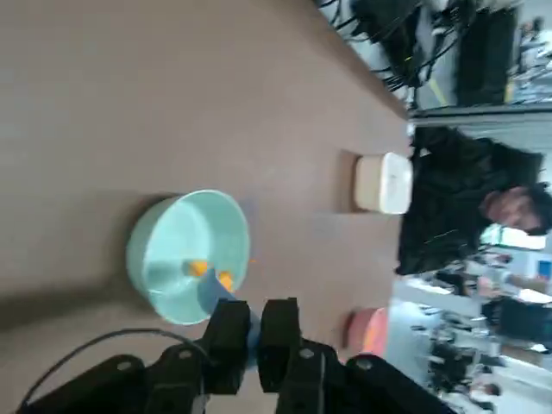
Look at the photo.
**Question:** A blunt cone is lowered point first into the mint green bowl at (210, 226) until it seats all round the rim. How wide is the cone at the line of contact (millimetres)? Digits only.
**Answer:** 112

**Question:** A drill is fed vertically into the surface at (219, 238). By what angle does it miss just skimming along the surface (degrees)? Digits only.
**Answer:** 23

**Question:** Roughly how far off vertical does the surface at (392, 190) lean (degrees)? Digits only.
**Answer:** 88

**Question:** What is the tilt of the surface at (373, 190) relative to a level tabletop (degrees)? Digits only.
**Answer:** 84

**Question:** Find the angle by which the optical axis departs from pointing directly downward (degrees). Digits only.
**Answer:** 54

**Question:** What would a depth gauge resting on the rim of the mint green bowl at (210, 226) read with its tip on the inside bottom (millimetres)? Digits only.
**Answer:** 40

